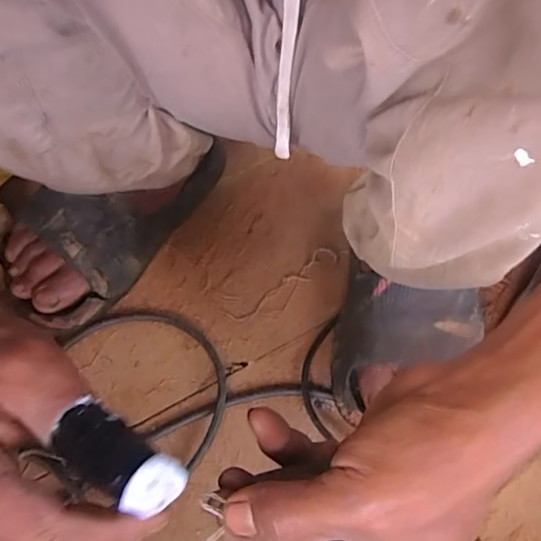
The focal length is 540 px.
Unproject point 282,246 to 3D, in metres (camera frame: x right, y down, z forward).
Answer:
(0.013, -0.022, 0.545)

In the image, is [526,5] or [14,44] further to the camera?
[14,44]

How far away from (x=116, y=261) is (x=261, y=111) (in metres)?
0.19

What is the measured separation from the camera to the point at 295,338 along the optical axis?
489 millimetres

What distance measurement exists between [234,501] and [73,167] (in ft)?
0.82

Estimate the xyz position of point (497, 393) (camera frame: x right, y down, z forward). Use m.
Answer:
(0.087, 0.047, 0.201)

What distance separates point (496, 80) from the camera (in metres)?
0.16

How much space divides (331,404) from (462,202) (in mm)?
287

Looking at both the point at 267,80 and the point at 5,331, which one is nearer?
the point at 5,331

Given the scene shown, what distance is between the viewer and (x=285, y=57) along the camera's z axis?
35.2cm

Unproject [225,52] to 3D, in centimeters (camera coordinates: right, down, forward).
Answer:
(-2.6, -12.8, 34.4)

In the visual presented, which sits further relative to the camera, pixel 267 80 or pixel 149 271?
pixel 149 271

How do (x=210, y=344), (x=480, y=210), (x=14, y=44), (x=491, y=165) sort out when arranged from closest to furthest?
(x=491, y=165) → (x=480, y=210) → (x=14, y=44) → (x=210, y=344)

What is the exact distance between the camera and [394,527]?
0.18 metres

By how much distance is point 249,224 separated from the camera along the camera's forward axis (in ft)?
1.84

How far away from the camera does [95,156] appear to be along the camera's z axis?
1.240 feet

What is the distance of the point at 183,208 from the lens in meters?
0.55

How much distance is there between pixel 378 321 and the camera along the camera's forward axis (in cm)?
43.3

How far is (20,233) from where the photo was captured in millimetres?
501

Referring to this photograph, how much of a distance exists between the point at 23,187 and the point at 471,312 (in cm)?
46.6

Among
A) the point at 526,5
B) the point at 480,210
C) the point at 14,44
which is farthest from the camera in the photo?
the point at 14,44

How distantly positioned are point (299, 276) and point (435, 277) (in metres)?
0.23

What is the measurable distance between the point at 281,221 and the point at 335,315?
0.397 ft
